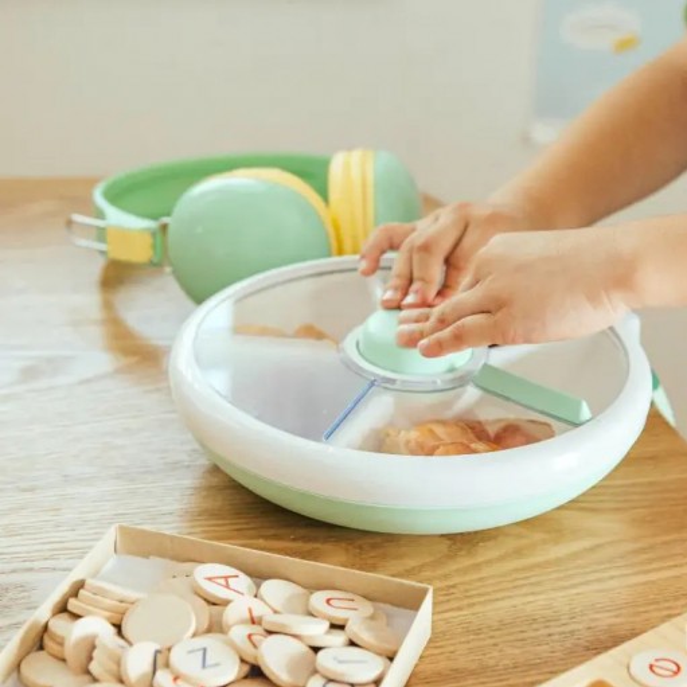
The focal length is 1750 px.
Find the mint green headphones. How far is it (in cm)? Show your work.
Pixel: (245, 211)
Endpoints: (73, 233), (417, 192)
Size in pixels = √((417 - 73)² + (233 - 192)²) = 346 px
Actual size ≈ 17.5 cm
Depth = focal length × actual size / size in pixels = 1750 × 17.5 / 346 = 88.5 cm
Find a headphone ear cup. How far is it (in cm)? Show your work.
Pixel: (245, 229)
Endpoints: (168, 250), (326, 206)
Size in pixels = √((326 - 168)² + (250 - 206)²) = 164 px
Actual size ≈ 7.9 cm
Depth = focal length × actual size / size in pixels = 1750 × 7.9 / 164 = 84.3 cm
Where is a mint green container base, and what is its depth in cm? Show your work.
Pixel: (402, 516)
Endpoints: (205, 452), (600, 480)
Size in pixels = √((600 - 205)² + (480 - 452)²) = 396 px
Actual size ≈ 15.6 cm
Depth = focal length × actual size / size in pixels = 1750 × 15.6 / 396 = 68.9 cm
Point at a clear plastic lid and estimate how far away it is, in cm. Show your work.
Pixel: (365, 403)
Endpoints: (195, 347), (607, 403)
Size in pixels = √((607 - 195)² + (403 - 347)²) = 416 px
Actual size ≈ 17.6 cm
Depth = focal length × actual size / size in pixels = 1750 × 17.6 / 416 = 74.0 cm
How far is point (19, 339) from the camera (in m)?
0.83
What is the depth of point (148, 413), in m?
0.78
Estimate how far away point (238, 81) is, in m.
1.18
